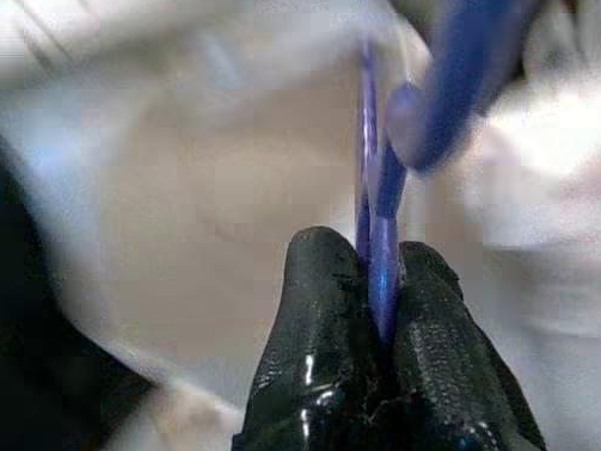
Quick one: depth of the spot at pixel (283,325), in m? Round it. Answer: 0.07 metres
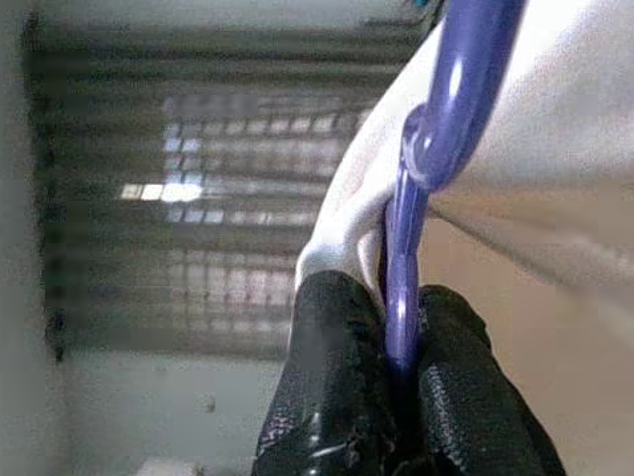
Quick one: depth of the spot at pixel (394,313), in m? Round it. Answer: 0.08 metres
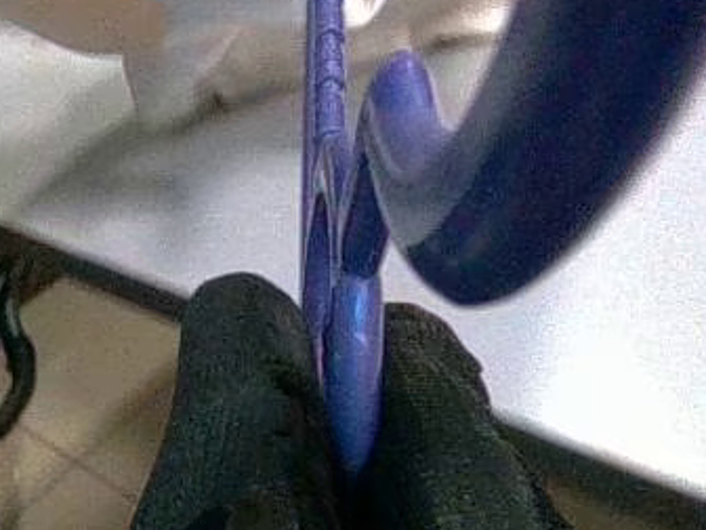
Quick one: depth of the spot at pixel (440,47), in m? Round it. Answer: 0.36 metres
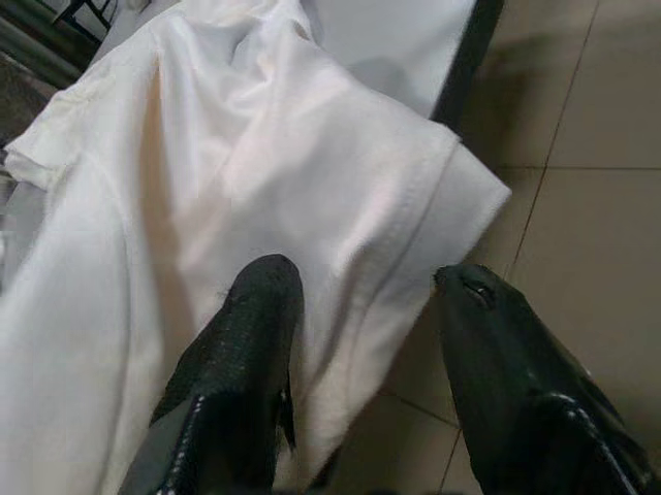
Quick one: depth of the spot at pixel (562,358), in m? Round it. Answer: 0.06 metres
